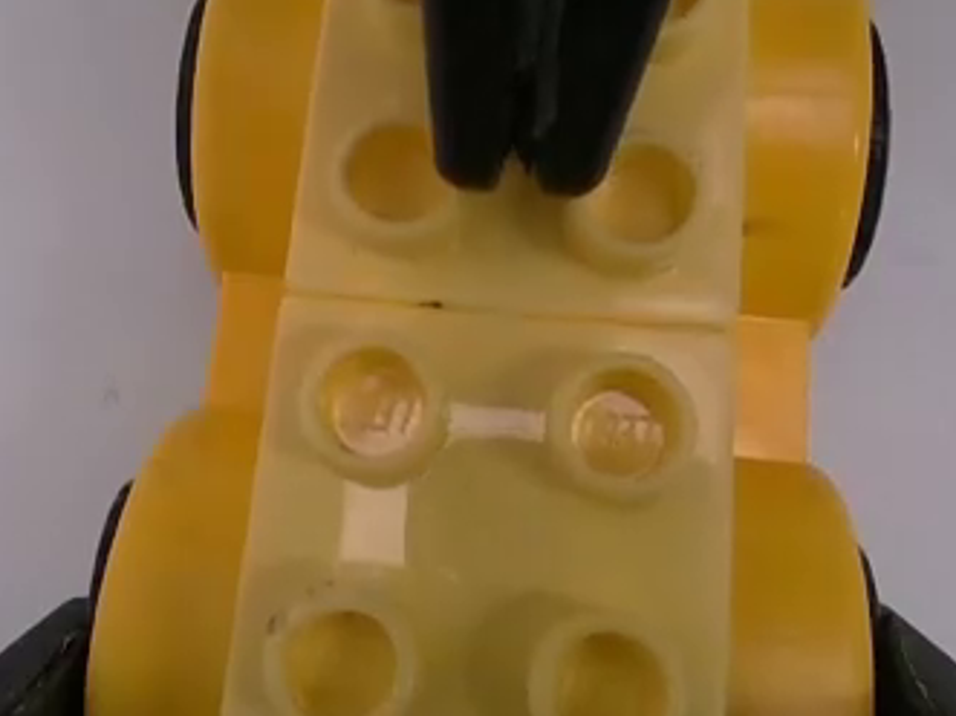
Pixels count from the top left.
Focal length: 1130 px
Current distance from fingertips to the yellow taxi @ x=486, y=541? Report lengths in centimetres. 3.0 cm
